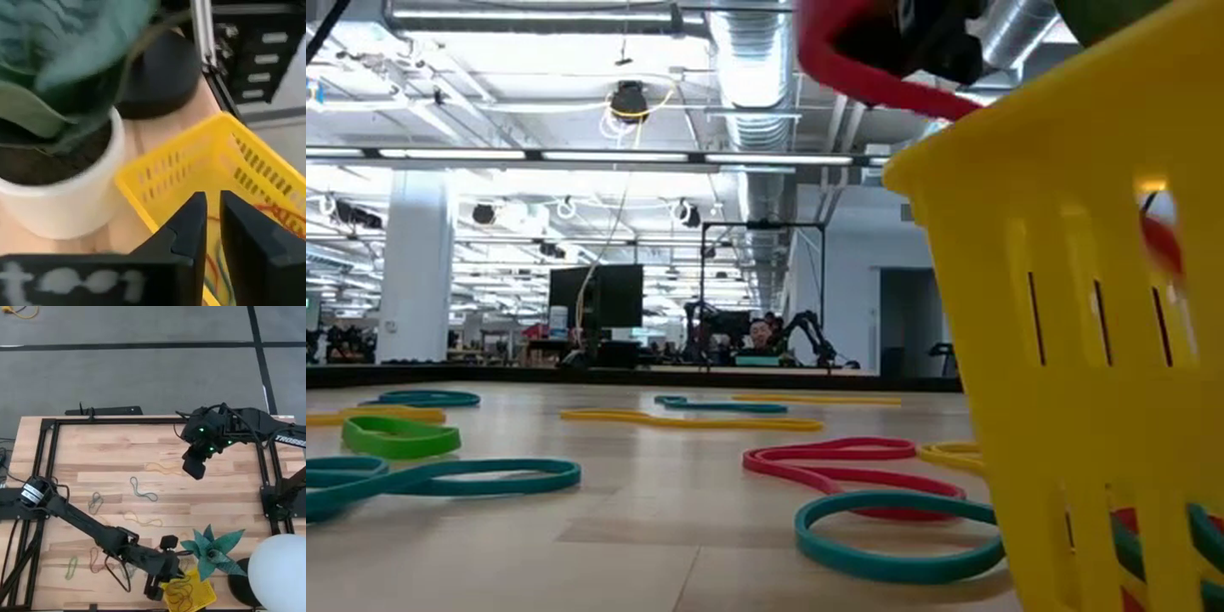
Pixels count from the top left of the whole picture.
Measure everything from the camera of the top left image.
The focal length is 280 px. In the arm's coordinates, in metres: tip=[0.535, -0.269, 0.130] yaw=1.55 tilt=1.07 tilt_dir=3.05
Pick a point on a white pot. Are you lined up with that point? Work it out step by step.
White pot: at (53, 184)
Spot straight below the gripper: (183, 290)
Offset right in the image ≈ -0.088 m
Offset up in the image ≈ 0.039 m
Image right, in the arm's axes = (cos(yaw), sin(yaw)) = (cos(1.55), sin(1.55)) = (0.021, 1.000)
Image up, in the arm's axes = (-sin(yaw), cos(yaw)) = (-1.000, 0.021)
Move = offset right · image right + offset up · image up = -0.088 · (0.021, 1.000) + 0.039 · (-1.000, 0.021) = (-0.041, -0.087) m
Target = tip + move = (0.535, -0.269) + (-0.041, -0.087) = (0.494, -0.356) m
Distance to move = √((-0.041)² + (-0.087)²) = 0.096 m
Lined up (within 0.02 m)? 0.096 ≥ 0.02, so no
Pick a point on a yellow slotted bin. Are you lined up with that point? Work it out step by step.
Yellow slotted bin: at (258, 173)
Spot straight below the gripper: (183, 290)
Offset right in the image ≈ 0.057 m
Offset up in the image ≈ 0.083 m
Image right, in the arm's axes = (cos(yaw), sin(yaw)) = (cos(1.55), sin(1.55)) = (0.021, 1.000)
Image up, in the arm's axes = (-sin(yaw), cos(yaw)) = (-1.000, 0.021)
Move = offset right · image right + offset up · image up = 0.057 · (0.021, 1.000) + 0.083 · (-1.000, 0.021) = (-0.082, 0.059) m
Target = tip + move = (0.535, -0.269) + (-0.082, 0.059) = (0.453, -0.210) m
Distance to move = √((-0.082)² + 0.059²) = 0.101 m
Lined up (within 0.02 m)? 0.101 ≥ 0.02, so no
